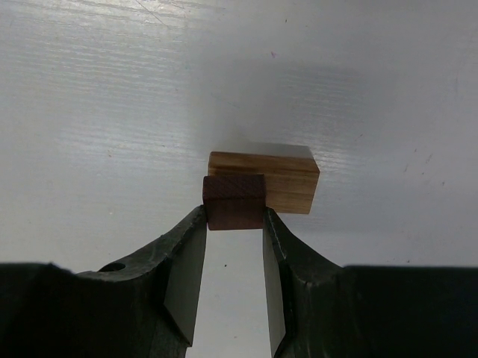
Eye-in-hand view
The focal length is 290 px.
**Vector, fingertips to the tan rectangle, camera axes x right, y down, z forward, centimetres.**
(3.0, -1.9, 0.8)

